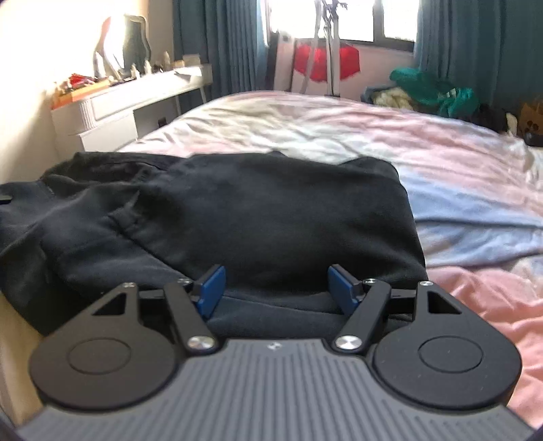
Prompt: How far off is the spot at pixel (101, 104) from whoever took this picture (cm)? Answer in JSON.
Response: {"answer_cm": 94.2}

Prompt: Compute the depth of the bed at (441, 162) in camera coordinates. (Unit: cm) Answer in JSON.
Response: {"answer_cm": 38.9}

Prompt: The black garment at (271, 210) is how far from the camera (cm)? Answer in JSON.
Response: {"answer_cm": 20.0}

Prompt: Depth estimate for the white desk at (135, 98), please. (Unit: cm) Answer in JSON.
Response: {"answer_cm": 114.0}

